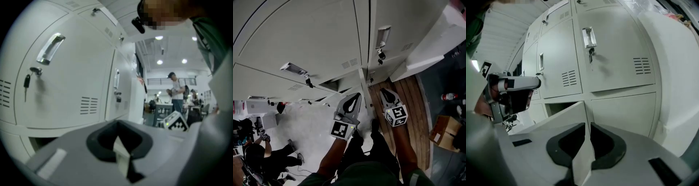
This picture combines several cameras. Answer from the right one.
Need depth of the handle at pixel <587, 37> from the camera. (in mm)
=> 187 millimetres
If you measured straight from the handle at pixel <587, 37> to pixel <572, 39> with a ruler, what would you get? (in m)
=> 0.08 metres
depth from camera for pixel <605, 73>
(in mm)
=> 191 millimetres
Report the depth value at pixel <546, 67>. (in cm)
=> 30 centimetres
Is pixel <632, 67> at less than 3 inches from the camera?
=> no
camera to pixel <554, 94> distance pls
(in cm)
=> 30 centimetres
